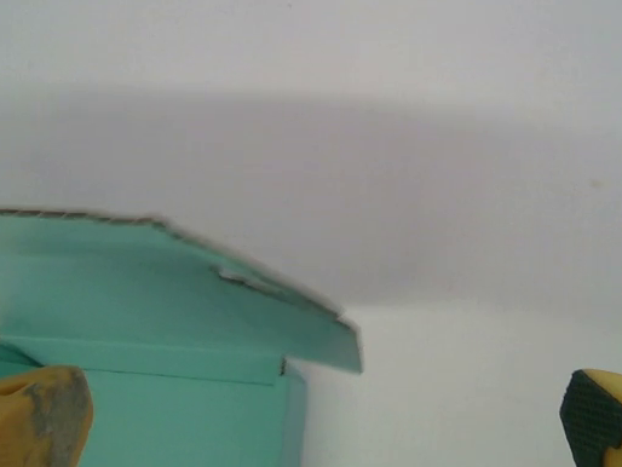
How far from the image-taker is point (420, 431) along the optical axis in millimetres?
225

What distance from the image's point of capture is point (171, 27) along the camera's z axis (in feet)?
1.12

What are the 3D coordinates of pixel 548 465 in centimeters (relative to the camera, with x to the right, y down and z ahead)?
(10.8, 10.5, 21.3)

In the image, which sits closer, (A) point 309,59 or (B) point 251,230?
(B) point 251,230

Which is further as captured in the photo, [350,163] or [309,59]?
[309,59]

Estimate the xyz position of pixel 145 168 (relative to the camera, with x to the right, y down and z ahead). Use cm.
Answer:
(-10.4, -4.1, 29.9)

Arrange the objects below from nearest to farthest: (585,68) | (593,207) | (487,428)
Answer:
1. (487,428)
2. (593,207)
3. (585,68)

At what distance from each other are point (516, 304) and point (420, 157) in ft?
0.32

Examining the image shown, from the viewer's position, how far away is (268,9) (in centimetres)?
33.7

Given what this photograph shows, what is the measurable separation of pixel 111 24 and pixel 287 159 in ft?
0.61

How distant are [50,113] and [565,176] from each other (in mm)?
335

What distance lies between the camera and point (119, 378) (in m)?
0.25

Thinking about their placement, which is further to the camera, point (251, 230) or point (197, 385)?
point (251, 230)

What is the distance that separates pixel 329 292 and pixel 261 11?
21.4cm

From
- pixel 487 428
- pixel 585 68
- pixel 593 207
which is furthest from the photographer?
pixel 585 68

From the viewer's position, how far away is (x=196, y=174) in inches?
11.54

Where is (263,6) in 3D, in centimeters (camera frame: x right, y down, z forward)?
(-3.5, -16.6, 33.9)

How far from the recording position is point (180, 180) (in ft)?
0.96

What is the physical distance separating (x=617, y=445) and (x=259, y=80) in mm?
286

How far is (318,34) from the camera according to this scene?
0.32 metres

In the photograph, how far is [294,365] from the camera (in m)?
0.24

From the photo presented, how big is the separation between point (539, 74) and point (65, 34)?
33.9cm

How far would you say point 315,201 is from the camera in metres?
0.28
